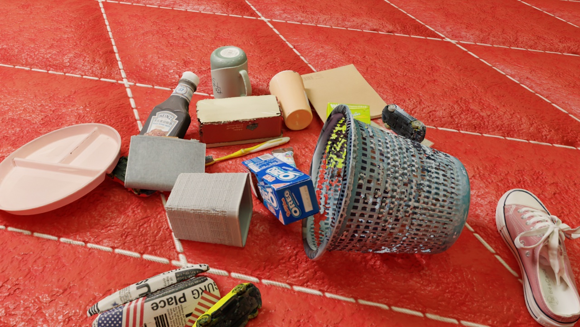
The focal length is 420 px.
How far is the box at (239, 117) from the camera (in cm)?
83.8
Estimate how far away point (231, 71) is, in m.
0.883
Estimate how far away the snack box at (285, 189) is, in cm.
64.6
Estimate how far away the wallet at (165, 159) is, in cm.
72.6
